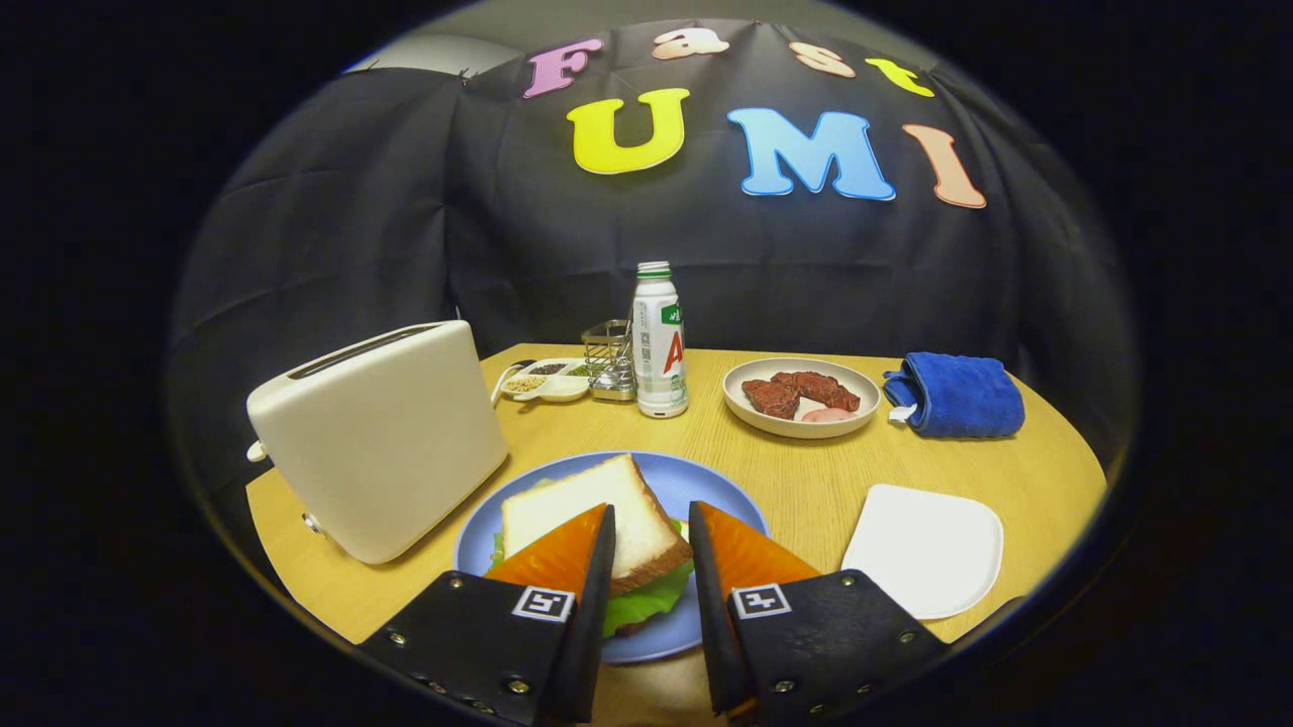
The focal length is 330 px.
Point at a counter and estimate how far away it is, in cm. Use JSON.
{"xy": [808, 475], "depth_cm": 27.6}
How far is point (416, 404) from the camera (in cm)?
19.8
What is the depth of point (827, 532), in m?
0.201
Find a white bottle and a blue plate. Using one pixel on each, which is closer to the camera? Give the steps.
White bottle: at (659, 343), depth ≈ 37.3 cm
Blue plate: at (707, 485), depth ≈ 24.4 cm
Comparison: 24.4 < 37.3
Closer: blue plate
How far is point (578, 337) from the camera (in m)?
0.801
